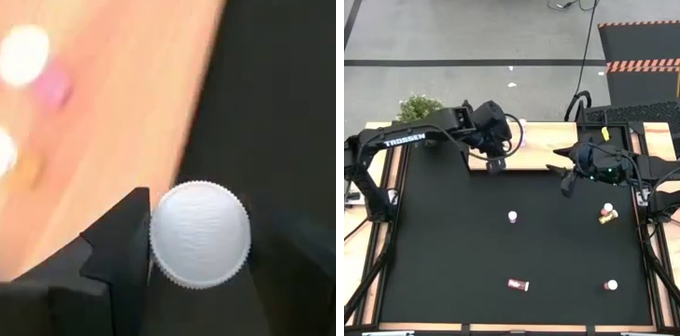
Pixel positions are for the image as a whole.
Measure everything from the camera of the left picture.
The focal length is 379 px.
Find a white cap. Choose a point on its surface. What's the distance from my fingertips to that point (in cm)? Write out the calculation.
Where the fingertips would meet: at (197, 211), depth ≈ 11.0 cm
White cap: at (200, 236), depth ≈ 9.7 cm
Ahead = object depth - fingertip depth = 9.7 - 11.0 = -1.3 cm
Right of the fingertips ≈ -0.1 cm
Down from the fingertips ≈ 0.4 cm
Total distance = sqrt(ahead^2 + right^2 + down^2) = sqrt((-1.3)^2 + (-0.1)^2 + 0.4^2) = 1.4 cm
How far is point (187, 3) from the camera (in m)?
0.280
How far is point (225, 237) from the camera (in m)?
0.096
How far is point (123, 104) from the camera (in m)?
0.265
